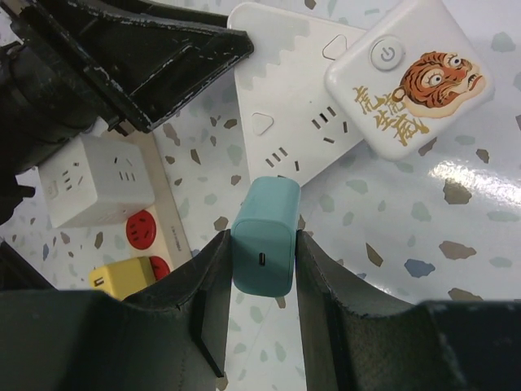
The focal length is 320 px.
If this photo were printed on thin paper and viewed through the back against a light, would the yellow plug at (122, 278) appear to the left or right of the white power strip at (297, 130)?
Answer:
right
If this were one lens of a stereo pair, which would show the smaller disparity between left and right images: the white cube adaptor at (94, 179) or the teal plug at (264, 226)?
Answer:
the white cube adaptor
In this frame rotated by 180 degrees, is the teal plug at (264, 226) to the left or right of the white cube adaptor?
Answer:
left
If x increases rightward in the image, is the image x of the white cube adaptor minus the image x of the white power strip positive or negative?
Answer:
negative
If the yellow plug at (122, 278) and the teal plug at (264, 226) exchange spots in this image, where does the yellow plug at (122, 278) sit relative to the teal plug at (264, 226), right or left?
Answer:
right
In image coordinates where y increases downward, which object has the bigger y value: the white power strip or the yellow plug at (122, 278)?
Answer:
the yellow plug
